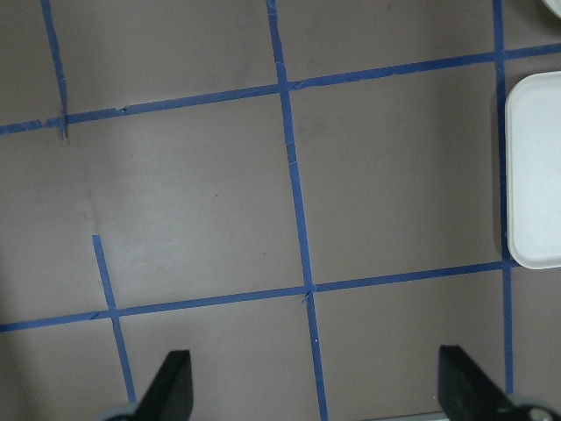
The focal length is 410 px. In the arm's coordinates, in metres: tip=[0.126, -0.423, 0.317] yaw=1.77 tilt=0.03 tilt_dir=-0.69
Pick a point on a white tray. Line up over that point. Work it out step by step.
White tray: at (535, 100)
Going straight down, the gripper lands at: (299, 223)
Offset right in the image ≈ 0.264 m
Offset up in the image ≈ 0.135 m
Image right, in the arm's axes = (cos(yaw), sin(yaw)) = (cos(1.77), sin(1.77)) = (-0.198, 0.980)
Image up, in the arm's axes = (-sin(yaw), cos(yaw)) = (-0.980, -0.198)
Move = offset right × image right + offset up × image up = 0.264 × (-0.198, 0.980) + 0.135 × (-0.980, -0.198) = (-0.185, 0.232) m
New position = tip + move = (0.126, -0.423) + (-0.185, 0.232) = (-0.059, -0.191) m
Distance to move = √((-0.185)² + 0.232²) = 0.297 m
Lined up already (within 0.02 m)? 0.297 ≥ 0.02, so no
